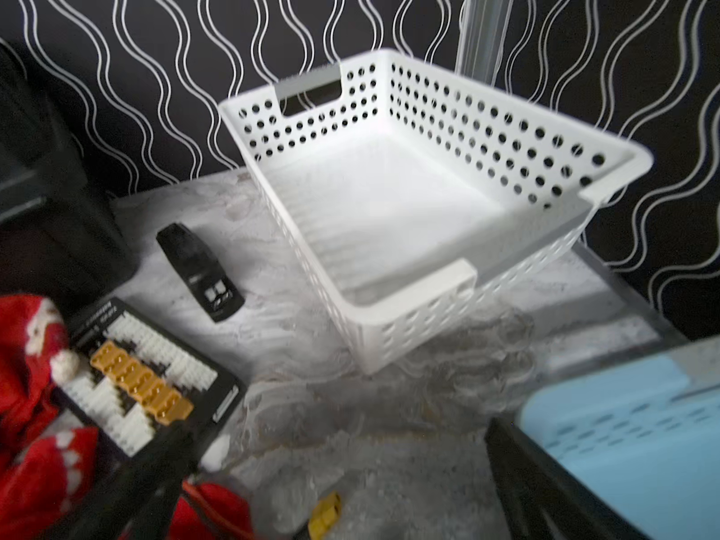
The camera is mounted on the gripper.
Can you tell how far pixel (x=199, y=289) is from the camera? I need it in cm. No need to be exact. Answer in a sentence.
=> From the lens, pixel (x=199, y=289) is about 21 centimeters away.
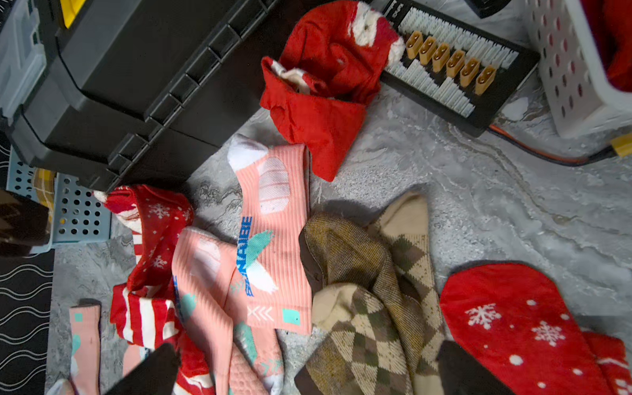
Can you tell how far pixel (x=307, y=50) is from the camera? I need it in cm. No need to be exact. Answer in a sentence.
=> From the lens, pixel (x=307, y=50) is about 28 centimeters away.
